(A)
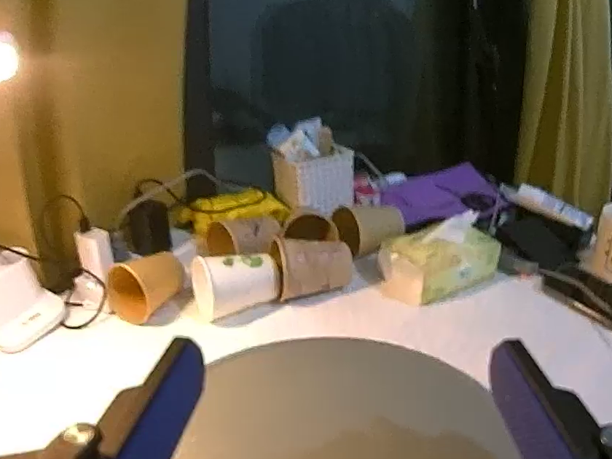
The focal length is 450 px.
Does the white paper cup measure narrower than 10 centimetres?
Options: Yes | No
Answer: Yes
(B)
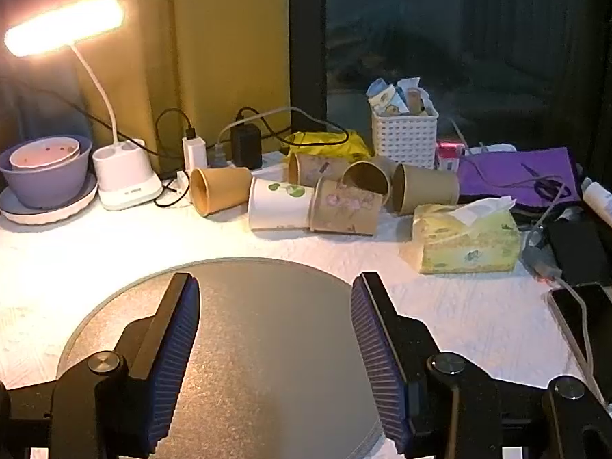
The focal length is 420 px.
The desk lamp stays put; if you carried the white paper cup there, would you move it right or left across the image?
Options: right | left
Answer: left
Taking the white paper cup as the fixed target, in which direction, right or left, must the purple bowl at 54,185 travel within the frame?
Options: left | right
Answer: right
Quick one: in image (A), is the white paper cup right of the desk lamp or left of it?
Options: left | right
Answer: right
